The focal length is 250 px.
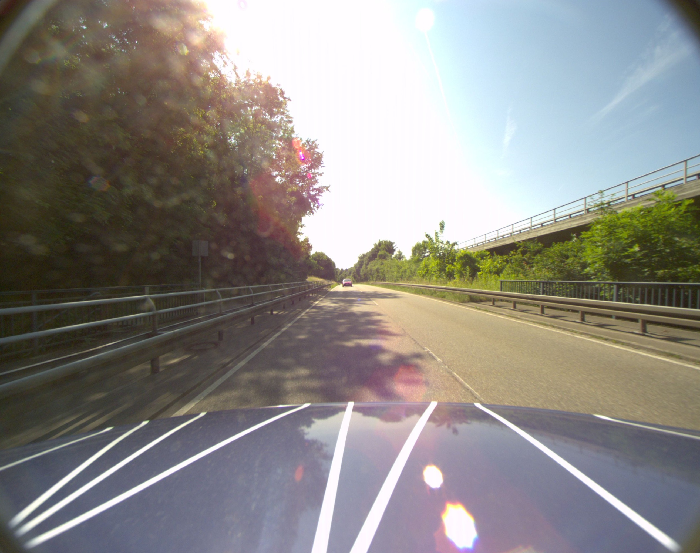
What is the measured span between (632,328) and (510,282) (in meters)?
6.01

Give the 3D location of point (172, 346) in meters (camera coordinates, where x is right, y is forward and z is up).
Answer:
(-2.72, 3.74, -1.03)

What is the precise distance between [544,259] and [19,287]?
1887 cm

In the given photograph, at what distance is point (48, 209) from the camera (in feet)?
18.2

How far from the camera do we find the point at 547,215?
1857 centimetres

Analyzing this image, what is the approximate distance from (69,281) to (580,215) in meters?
26.8

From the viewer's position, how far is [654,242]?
247 inches

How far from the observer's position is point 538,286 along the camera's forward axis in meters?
10.1

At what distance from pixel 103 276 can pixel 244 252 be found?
7.30 metres

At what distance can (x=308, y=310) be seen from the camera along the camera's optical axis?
12.8 metres

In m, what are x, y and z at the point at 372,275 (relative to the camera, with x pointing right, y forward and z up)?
(5.84, 67.78, 1.04)

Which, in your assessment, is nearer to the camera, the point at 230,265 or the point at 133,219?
the point at 133,219

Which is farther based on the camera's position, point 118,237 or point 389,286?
point 389,286

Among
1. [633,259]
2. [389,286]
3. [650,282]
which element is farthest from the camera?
[389,286]

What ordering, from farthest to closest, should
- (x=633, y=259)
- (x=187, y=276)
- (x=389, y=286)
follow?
(x=389, y=286) → (x=187, y=276) → (x=633, y=259)

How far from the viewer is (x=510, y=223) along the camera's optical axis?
23.0 meters

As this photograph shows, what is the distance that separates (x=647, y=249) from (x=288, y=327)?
35.4 feet

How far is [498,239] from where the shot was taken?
24624 millimetres

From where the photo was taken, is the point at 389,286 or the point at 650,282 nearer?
the point at 650,282

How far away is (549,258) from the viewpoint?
936 cm

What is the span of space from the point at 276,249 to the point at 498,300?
16.8 metres

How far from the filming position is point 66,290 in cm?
964

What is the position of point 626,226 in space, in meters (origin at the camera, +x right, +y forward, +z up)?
(7.78, 6.94, 1.50)
